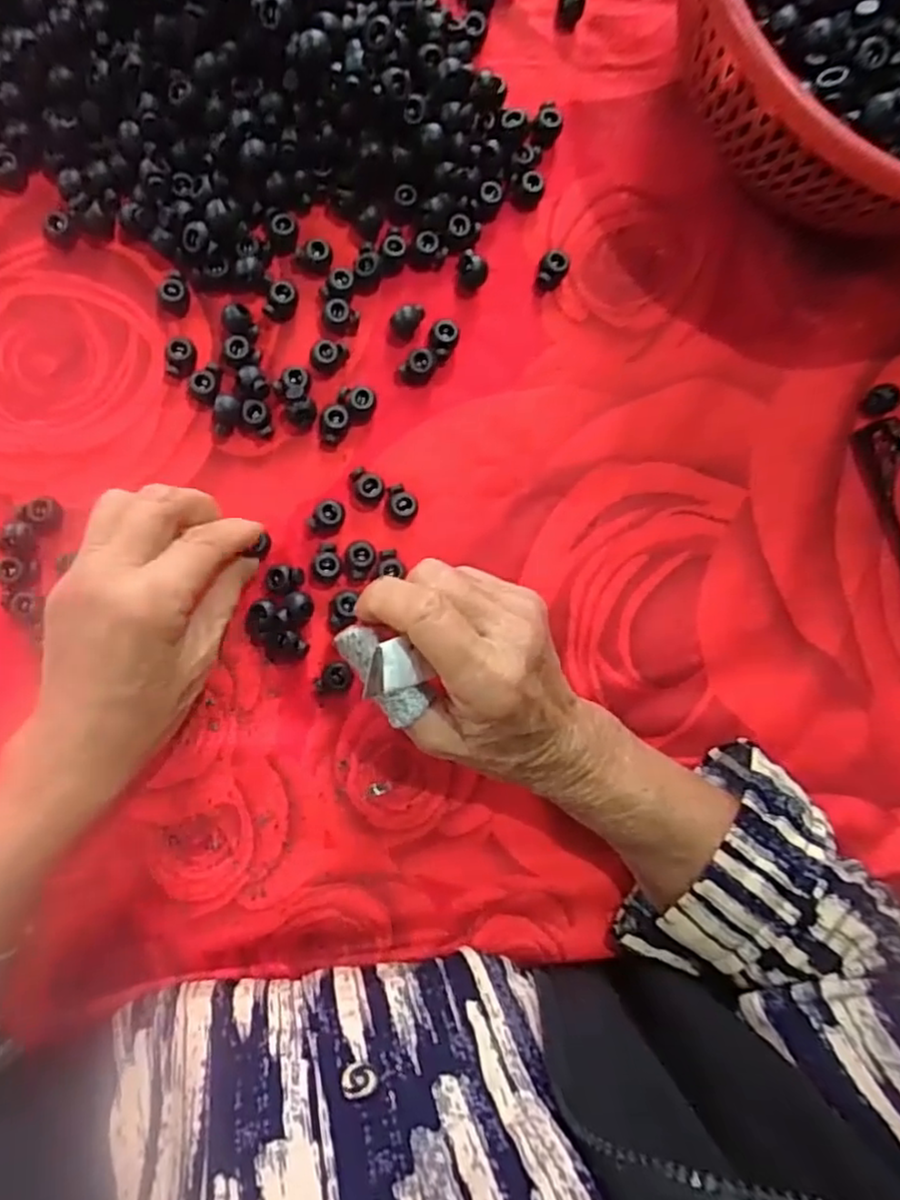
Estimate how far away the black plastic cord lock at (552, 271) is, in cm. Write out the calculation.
Edge pixels: (564, 252), (537, 291)
Actual span ≈ 2.5 cm
Span in pixels = √((564 − 537)² + (291 − 252)²) = 47 px
Focal length ≈ 680 px
Depth = focal length × actual span ÷ span in pixels = 680 × 2.5 ÷ 47 = 36.2 cm
